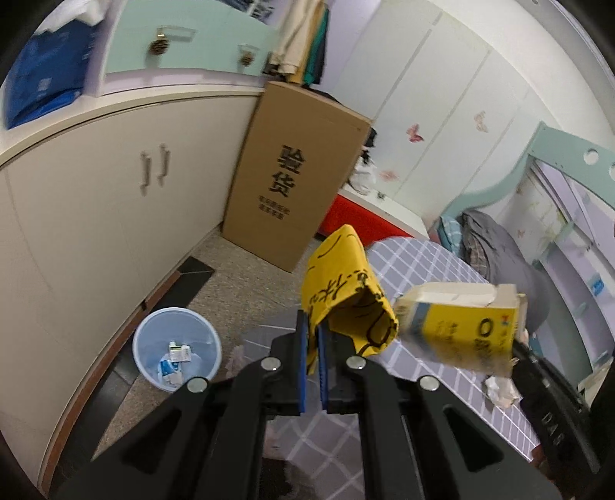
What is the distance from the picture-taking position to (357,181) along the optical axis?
135.0 cm

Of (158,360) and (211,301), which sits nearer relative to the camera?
(158,360)

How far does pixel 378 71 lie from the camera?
42.70 inches

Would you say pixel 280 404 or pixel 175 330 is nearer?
pixel 280 404

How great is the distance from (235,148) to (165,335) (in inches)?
30.27

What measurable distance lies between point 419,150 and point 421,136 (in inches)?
3.77

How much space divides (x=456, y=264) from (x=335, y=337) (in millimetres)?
476

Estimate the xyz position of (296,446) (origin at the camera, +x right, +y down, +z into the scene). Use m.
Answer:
(-0.012, 0.180, 0.172)

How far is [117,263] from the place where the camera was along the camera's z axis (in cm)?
49.7

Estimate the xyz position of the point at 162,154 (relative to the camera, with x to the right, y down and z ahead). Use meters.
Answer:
(-0.384, -0.270, 0.491)

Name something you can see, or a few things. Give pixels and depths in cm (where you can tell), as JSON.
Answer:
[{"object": "bed", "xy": [500, 246], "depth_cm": 110.7}, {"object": "tall cardboard box", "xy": [292, 173], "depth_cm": 92.5}, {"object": "folded yellow wrapper", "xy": [346, 292], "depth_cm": 10.2}, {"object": "pale blue waste bin", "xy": [177, 348], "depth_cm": 67.1}, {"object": "curved cream cabinets", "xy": [96, 215]}]

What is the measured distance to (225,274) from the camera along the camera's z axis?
1063mm

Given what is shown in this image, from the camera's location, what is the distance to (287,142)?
0.848 m

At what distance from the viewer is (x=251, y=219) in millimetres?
1103

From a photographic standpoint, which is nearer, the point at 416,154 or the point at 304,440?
the point at 304,440

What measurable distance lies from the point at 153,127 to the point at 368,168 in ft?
3.835

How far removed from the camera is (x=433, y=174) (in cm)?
139.3

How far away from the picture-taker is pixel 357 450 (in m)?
0.138
